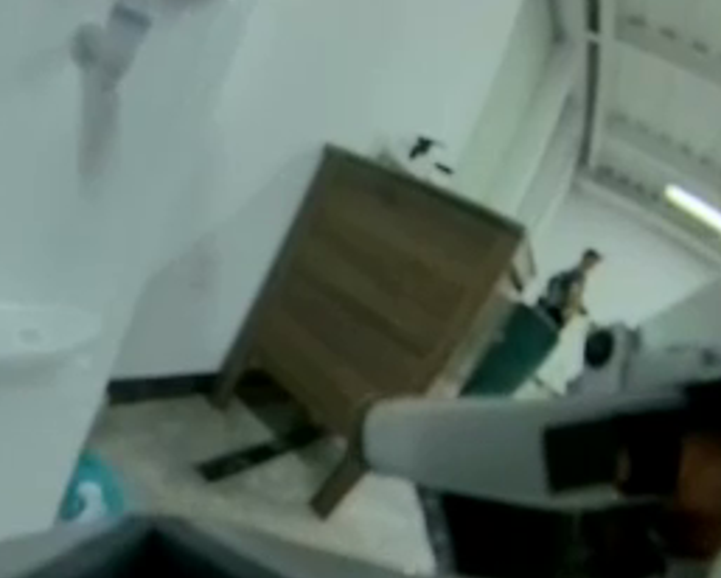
**Question:** Of the two, the spot at pixel (486, 23) and the spot at pixel (141, 267), which one is farther back?
Options: the spot at pixel (486, 23) | the spot at pixel (141, 267)
**Answer:** the spot at pixel (486, 23)

**Question:** Of the two, the spot at pixel (189, 51) and the spot at pixel (366, 1), which one is farther back?
Options: the spot at pixel (366, 1) | the spot at pixel (189, 51)
**Answer:** the spot at pixel (366, 1)

**Question:** Of the two, the spot at pixel (458, 360) and the spot at pixel (520, 464), which one is farther back?
Options: the spot at pixel (520, 464) | the spot at pixel (458, 360)
**Answer:** the spot at pixel (458, 360)

**Question:** Checking: how far is the spot at pixel (486, 23) from the spot at pixel (458, 360)?
Options: 1.222 meters | 2.181 meters | 0.685 meters | 3.894 meters
**Answer:** 1.222 meters

**Question:** What's the range from the camera to the spot at pixel (262, 57)?
Options: 5.050 meters | 1.422 meters | 2.680 meters | 0.755 meters
**Answer:** 0.755 meters

